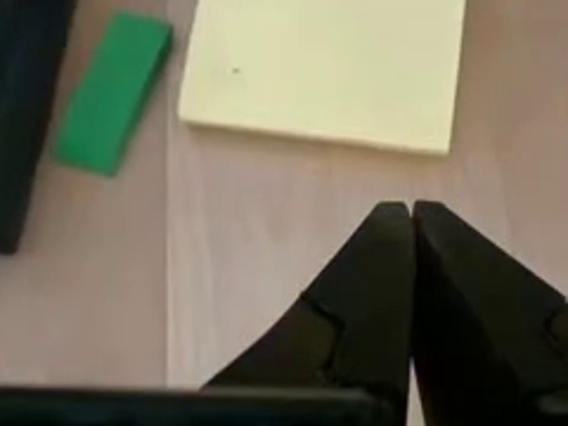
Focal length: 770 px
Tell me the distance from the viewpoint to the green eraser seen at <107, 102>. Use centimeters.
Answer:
Approx. 22.8 cm.
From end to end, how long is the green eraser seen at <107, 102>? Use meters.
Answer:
Approx. 0.050 m.
